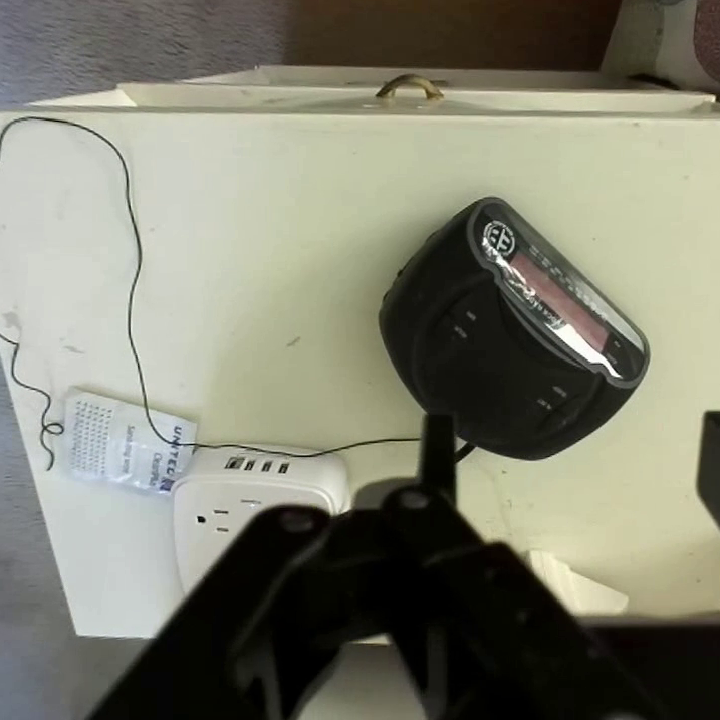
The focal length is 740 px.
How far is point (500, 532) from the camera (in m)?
0.480
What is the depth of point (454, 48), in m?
0.988
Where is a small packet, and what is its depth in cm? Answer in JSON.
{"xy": [130, 440], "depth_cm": 45.4}
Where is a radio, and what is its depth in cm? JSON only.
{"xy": [505, 337], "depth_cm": 36.8}
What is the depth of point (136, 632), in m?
0.523
